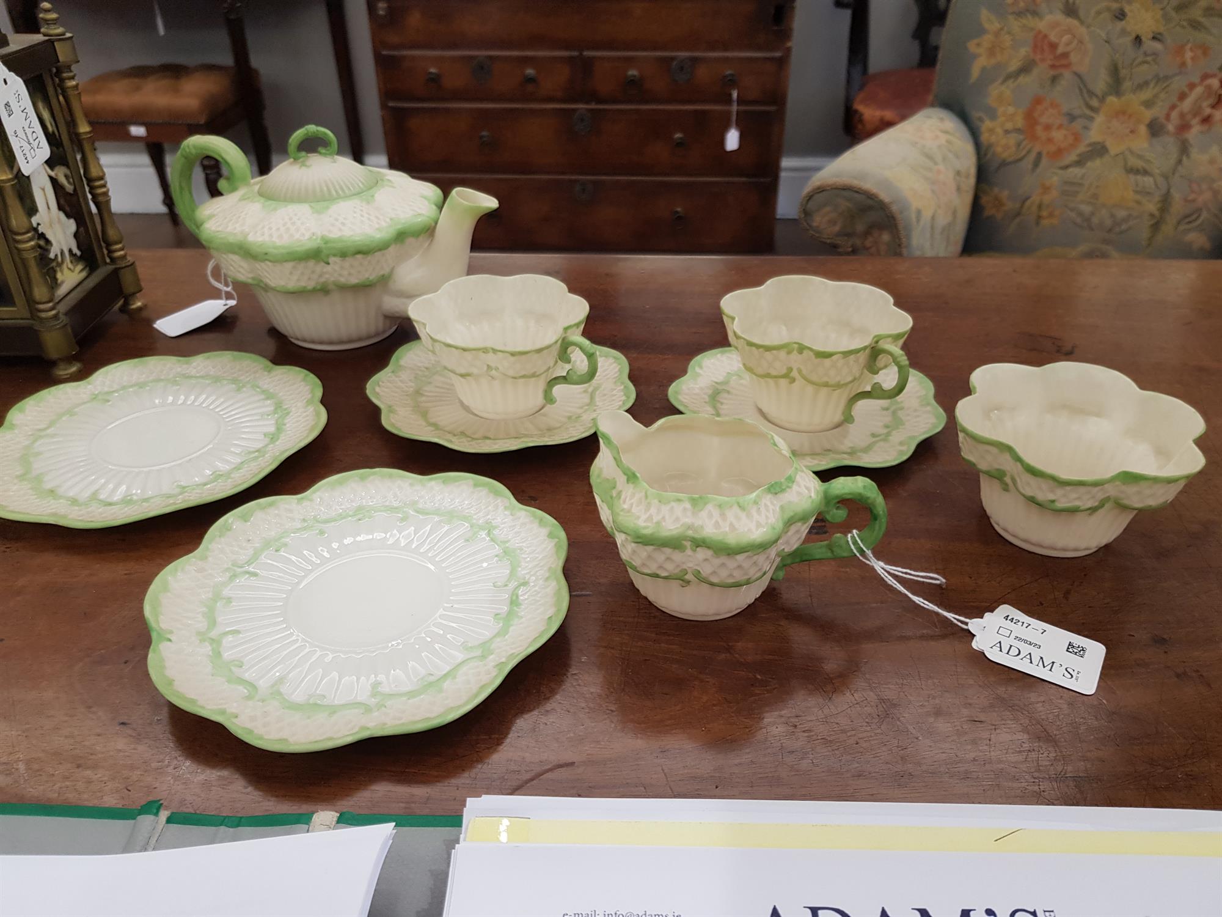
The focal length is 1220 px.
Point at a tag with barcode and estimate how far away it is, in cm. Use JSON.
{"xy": [1039, 648], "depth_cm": 51.1}
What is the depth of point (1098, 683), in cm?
49.9
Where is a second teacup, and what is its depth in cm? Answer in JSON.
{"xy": [816, 348], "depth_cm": 59.0}
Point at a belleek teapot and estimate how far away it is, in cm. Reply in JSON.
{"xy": [329, 237], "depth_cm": 65.8}
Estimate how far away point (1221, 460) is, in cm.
62.2
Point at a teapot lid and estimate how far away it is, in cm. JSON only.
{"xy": [315, 172], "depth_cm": 67.9}
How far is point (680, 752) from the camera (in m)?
0.472
